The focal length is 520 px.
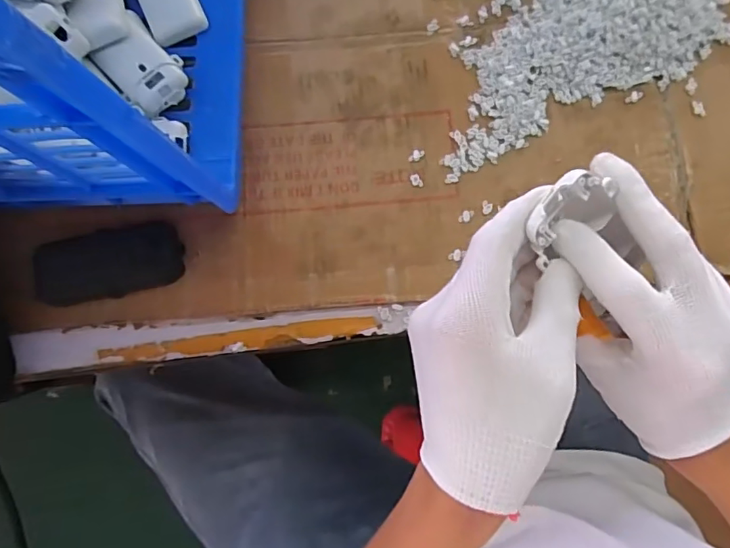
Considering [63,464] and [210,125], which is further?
[63,464]

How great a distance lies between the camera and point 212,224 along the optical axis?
0.431 meters

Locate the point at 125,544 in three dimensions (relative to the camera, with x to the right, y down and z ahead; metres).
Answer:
(-0.473, 0.532, 1.124)

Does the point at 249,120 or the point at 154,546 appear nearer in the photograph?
the point at 249,120

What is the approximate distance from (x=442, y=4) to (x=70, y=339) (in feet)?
1.365

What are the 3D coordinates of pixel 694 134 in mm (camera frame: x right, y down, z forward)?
(271, -115, 403)

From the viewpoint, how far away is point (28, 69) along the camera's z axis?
20.0 centimetres

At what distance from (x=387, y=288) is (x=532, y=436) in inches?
8.26

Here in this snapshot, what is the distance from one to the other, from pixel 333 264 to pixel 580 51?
26.7cm

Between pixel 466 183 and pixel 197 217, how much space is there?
22.1 centimetres

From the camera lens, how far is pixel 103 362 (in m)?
0.432

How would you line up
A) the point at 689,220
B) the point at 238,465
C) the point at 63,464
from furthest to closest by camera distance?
the point at 63,464 → the point at 238,465 → the point at 689,220

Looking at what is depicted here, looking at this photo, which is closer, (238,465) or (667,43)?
(667,43)

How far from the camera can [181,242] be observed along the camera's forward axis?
43.2 centimetres

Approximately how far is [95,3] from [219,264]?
221mm

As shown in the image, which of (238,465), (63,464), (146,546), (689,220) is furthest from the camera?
(146,546)

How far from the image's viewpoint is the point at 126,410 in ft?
1.936

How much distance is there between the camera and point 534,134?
417 millimetres

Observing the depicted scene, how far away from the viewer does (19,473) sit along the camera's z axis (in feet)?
3.135

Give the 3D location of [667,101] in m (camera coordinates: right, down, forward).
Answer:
(0.251, -0.144, 0.407)

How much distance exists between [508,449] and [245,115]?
1.114 feet

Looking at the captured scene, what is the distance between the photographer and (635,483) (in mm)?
472

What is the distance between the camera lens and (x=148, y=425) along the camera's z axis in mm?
577
